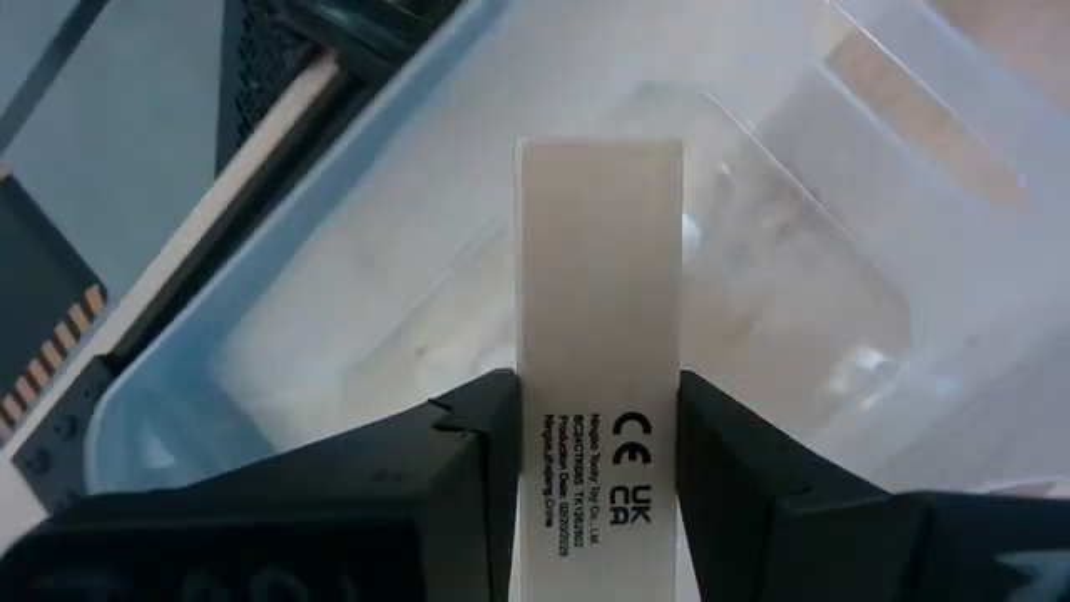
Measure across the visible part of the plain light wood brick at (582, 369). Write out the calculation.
Actual span: about 2.7 cm
Endpoints: (517, 369), (679, 371)
Span in the image = sqrt((679 - 517)^2 + (371 - 369)^2) = 162 px
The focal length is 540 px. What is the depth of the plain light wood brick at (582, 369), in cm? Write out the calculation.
Distance = focal length * actual span / span in the image = 540 * 2.7 / 162 = 9.0 cm
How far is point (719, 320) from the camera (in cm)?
16.7
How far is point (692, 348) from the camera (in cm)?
16.9
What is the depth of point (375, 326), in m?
0.195
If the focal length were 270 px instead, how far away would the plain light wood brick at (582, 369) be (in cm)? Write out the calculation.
Distance = focal length * actual span / span in the image = 270 * 2.7 / 162 = 4.5 cm
